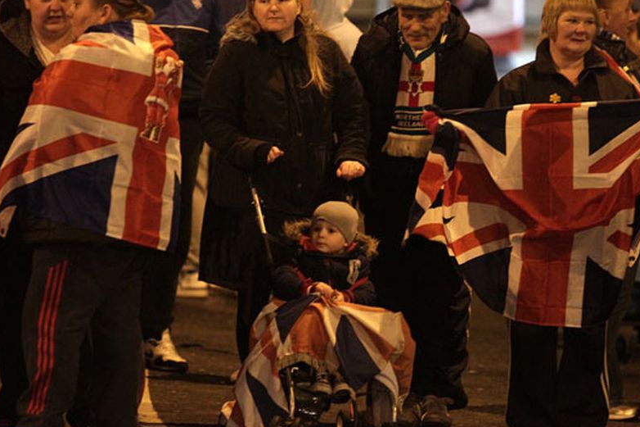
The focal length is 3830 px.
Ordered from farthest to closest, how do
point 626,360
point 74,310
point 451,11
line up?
point 626,360
point 451,11
point 74,310

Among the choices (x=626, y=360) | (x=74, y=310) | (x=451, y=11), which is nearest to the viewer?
(x=74, y=310)

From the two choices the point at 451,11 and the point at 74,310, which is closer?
the point at 74,310

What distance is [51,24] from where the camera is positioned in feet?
52.1

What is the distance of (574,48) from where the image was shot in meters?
16.9

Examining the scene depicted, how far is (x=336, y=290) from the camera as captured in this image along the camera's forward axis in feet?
53.7

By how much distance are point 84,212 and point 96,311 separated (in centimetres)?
57

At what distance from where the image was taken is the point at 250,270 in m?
17.4

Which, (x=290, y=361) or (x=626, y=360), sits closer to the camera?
(x=290, y=361)

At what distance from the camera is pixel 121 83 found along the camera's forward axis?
1520cm

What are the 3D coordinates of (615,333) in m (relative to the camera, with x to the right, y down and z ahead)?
(1.41, 0.57, 18.20)

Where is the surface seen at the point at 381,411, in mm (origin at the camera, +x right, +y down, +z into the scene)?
(263, 838, 16281)

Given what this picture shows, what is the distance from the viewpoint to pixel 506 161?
16.4 meters

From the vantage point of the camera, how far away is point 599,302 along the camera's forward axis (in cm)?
1634

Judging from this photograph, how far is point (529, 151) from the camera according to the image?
16.4m

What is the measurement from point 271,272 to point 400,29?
1.85 meters

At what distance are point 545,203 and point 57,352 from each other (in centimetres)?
245

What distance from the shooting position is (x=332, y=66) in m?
17.5

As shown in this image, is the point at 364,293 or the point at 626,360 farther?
the point at 626,360

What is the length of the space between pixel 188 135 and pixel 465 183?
4.17 m

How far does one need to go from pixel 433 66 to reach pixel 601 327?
1.84 metres

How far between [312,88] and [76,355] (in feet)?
8.59

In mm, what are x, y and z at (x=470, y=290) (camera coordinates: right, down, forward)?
(733, 374, 18607)
